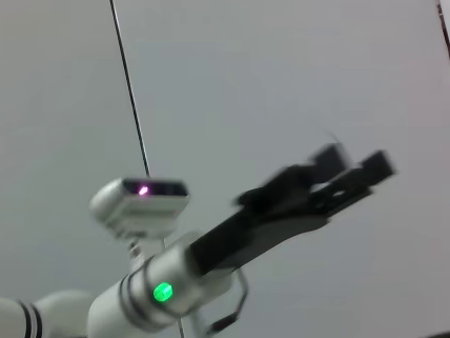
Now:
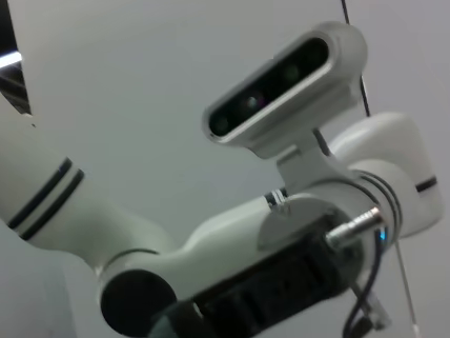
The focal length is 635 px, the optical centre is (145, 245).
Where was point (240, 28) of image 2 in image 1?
[25, 49]
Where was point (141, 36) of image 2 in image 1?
out of view
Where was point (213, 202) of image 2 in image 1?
out of view
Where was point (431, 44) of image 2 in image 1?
[191, 84]
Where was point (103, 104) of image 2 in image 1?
out of view
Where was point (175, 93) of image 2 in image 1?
out of view
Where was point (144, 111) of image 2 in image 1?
out of view
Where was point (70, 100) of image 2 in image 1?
out of view
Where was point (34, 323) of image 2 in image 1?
out of view
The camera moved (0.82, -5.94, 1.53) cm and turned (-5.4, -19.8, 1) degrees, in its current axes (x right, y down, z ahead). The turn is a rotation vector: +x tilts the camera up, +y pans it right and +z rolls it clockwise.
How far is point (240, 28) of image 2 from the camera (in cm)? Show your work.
Same point in image 1: (25, 49)
Lens distortion: small
Without the rotation = (25, 49) rotated by (5.4, 19.8, -1) degrees = (242, -18)
Disparity in y = -18 - 28 = -46 px
Pixels from centre = -18 - 245 = -263 px
Depth = (focal length * move down - pixels from centre * move ahead) / disparity = (635 * (-5.94) - (-263) * 1.53) / (-46) = (-3771.9 - (-402.39)) / (-46) = -3369.51 / (-46) = 73.3 cm
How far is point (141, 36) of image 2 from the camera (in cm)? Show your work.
Same point in image 1: out of view, so can't triangulate
Depth by eye ≈ 75.3 cm
